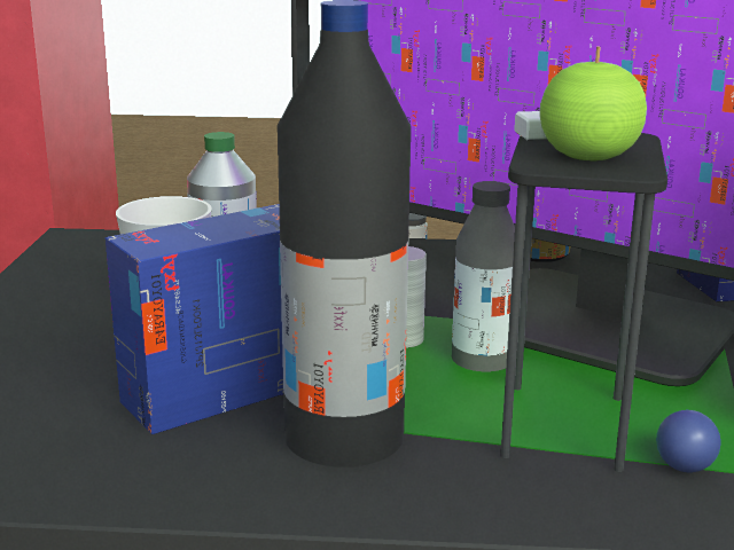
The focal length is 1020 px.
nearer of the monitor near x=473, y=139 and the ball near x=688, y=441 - the ball
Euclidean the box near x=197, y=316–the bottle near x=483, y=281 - 0.232 meters
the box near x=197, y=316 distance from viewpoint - 0.748 meters
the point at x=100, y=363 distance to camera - 0.866 meters
